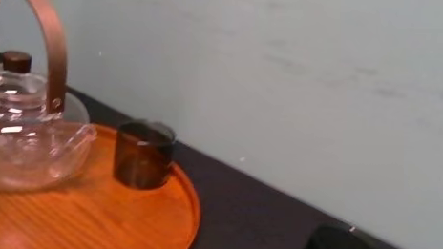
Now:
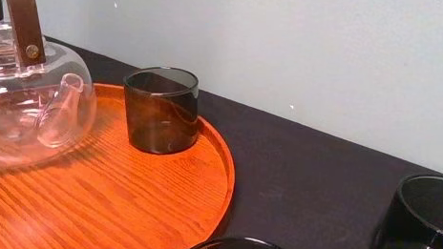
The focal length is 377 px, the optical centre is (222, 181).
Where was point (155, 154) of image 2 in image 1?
[135, 188]
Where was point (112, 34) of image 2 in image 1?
[92, 76]
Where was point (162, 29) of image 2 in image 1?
[140, 80]
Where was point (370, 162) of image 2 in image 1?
[298, 209]
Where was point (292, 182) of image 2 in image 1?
[240, 220]
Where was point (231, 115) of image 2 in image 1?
[193, 161]
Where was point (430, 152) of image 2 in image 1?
[340, 205]
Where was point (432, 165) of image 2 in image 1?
[342, 215]
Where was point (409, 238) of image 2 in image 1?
out of view
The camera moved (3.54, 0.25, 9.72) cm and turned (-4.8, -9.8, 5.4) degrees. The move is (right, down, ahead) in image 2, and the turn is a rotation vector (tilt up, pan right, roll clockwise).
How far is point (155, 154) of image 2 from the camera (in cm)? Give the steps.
In image 1: (135, 188)
Lens distortion: small
Corrected for the turn = (135, 188) rotated by (4.8, 9.8, -5.4) degrees = (200, 162)
Shift in x = 200 - 155 = 45 px
Pixels from centre = 200 - 222 = -22 px
Depth = (focal length * move right - pixels from centre * move ahead) / shift = (377 * 3.54 - (-22) * 9.72) / 45 = (1334.58 - (-213.84)) / 45 = 1548.42 / 45 = 34.4 cm
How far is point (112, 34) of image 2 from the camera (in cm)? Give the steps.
In image 1: (92, 76)
Lens distortion: small
Corrected for the turn = (92, 76) rotated by (4.8, 9.8, -5.4) degrees = (148, 56)
Shift in x = 148 - 112 = 36 px
Pixels from centre = 148 - 222 = -74 px
Depth = (focal length * move right - pixels from centre * move ahead) / shift = (377 * 3.54 - (-74) * 9.72) / 36 = (1334.58 - (-719.28)) / 36 = 2053.86 / 36 = 57.1 cm
